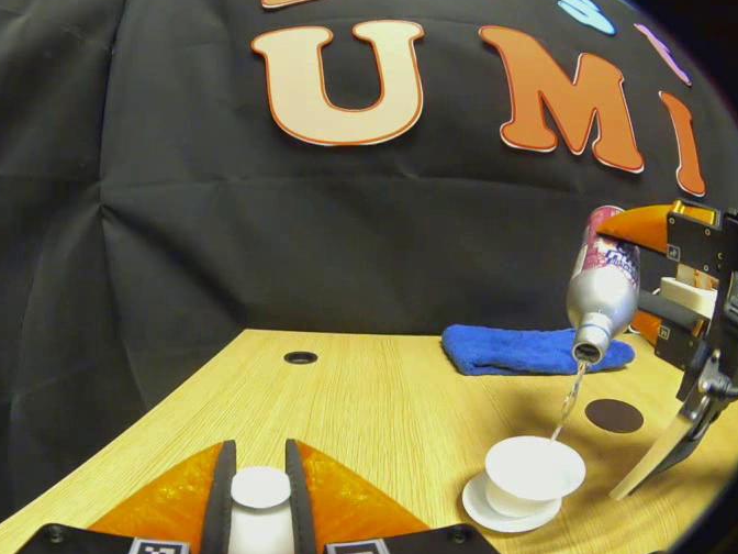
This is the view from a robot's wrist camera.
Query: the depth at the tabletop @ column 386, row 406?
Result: Approximately 41.4 cm.
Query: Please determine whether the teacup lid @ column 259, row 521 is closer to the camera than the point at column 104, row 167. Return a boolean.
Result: True
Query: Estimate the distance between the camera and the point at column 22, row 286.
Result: That's 29.6 cm.
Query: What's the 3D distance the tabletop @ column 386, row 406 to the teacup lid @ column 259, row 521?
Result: Straight line: 35.4 cm.
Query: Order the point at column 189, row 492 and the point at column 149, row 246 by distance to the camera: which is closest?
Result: The point at column 189, row 492 is in front.
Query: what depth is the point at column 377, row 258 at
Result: Roughly 63.3 cm from the viewpoint.
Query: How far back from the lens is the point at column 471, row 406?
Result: Somewhere near 41.7 cm.
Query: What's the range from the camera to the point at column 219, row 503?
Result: I'd estimate 7.9 cm.
